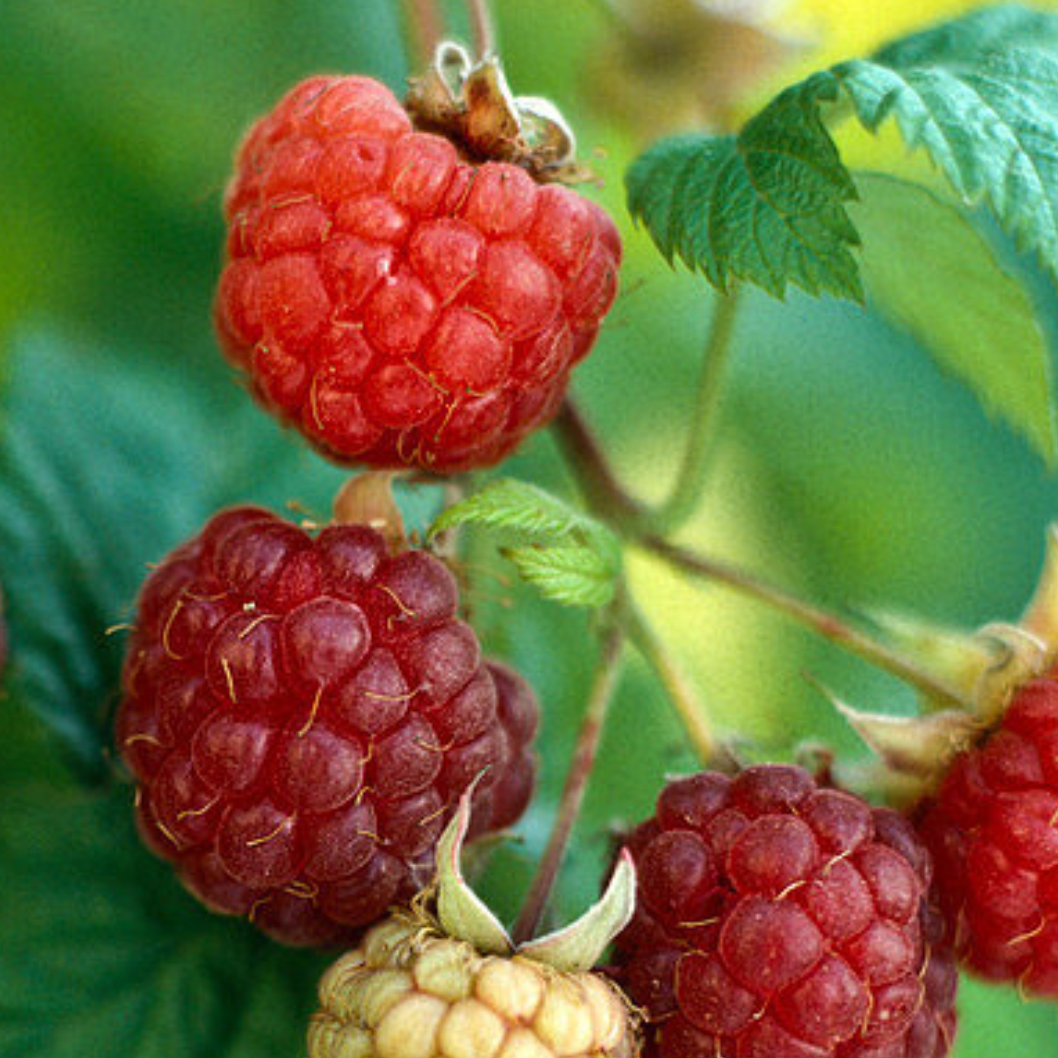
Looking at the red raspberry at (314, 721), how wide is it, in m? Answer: 0.021
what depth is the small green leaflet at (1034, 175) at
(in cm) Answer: 17.5
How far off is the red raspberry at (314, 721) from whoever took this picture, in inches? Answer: 6.8
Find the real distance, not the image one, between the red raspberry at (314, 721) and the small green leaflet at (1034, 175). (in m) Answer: 0.044
